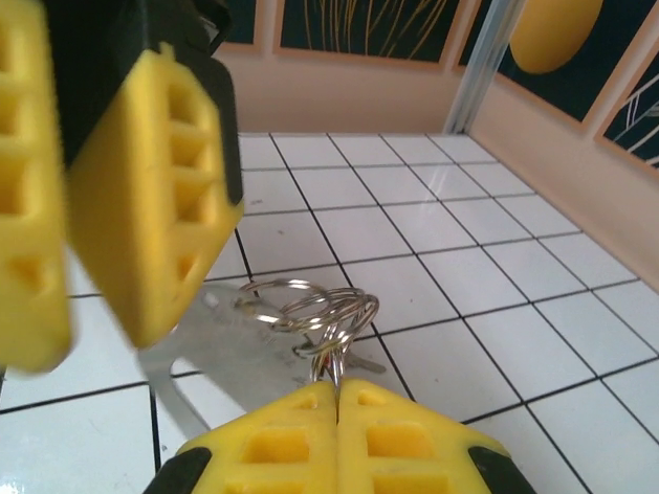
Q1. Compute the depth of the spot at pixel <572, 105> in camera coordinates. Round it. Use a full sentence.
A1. Measured from the camera, the spot at pixel <572, 105> is 65 cm away.

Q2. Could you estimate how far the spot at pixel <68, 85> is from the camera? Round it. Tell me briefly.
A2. The depth of the spot at pixel <68, 85> is 11 cm.

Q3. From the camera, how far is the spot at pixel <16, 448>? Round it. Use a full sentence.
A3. From the viewpoint of this photo, the spot at pixel <16, 448> is 26 cm away.

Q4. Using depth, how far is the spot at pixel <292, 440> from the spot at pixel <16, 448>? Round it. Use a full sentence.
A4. Going straight from the spot at pixel <292, 440> to the spot at pixel <16, 448> covers 29 cm.

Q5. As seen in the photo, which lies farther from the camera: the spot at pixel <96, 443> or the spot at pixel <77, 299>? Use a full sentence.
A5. As for the spot at pixel <96, 443> and the spot at pixel <77, 299>, the farther away is the spot at pixel <77, 299>.

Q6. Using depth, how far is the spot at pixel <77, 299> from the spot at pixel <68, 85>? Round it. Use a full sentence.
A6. The Euclidean distance from the spot at pixel <77, 299> to the spot at pixel <68, 85> measures 31 cm.

